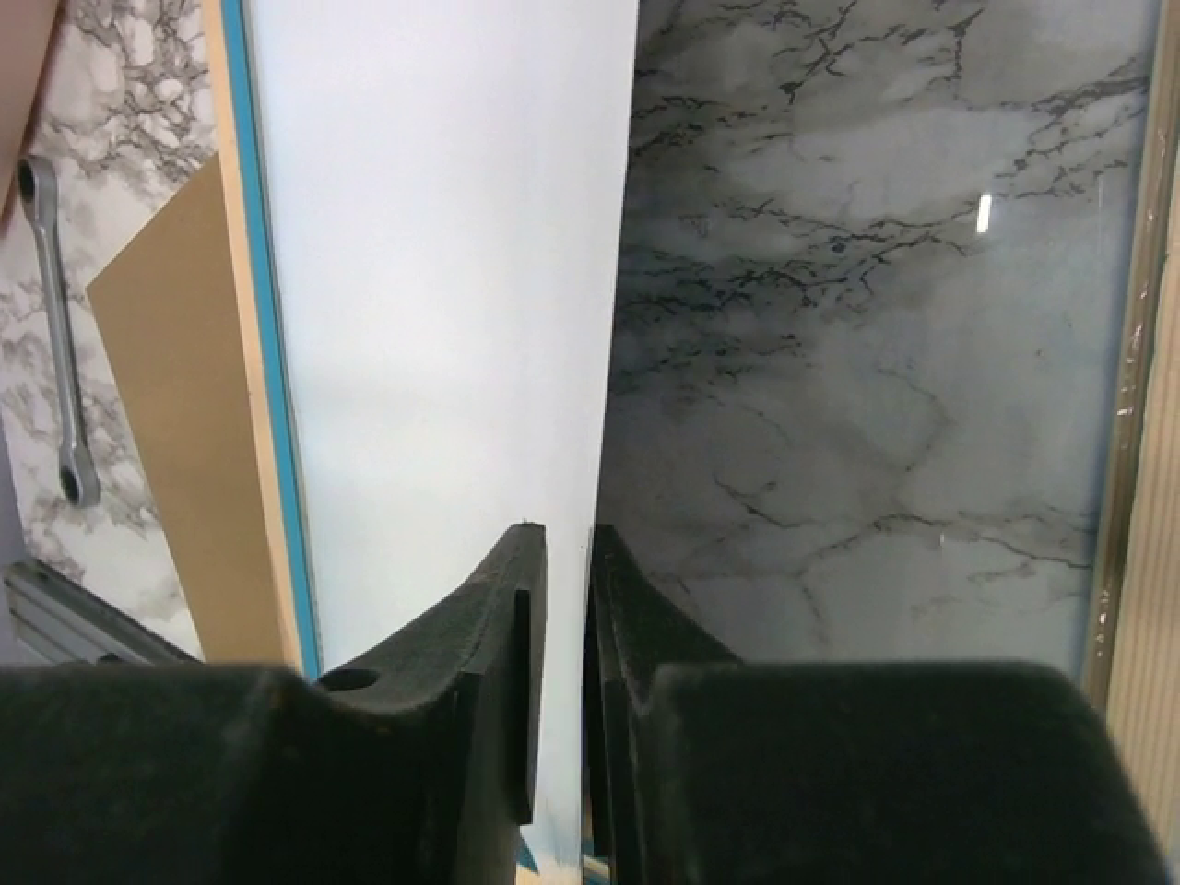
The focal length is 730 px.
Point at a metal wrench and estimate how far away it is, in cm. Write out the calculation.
Location: (34, 174)
Edge pixels: (33, 156), (82, 505)
Apparent span = sqrt((82 - 33)^2 + (505 - 156)^2) = 352 px
Physical span: about 22.6 cm
Depth = focal length * physical span / apparent span = 730 * 22.6 / 352 = 46.9 cm
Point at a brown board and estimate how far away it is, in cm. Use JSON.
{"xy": [166, 299], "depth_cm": 39.2}
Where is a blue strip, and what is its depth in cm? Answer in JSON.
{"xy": [255, 247], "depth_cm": 30.5}
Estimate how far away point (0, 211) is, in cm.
48.2
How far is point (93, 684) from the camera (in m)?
0.03
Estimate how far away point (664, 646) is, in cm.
8.4
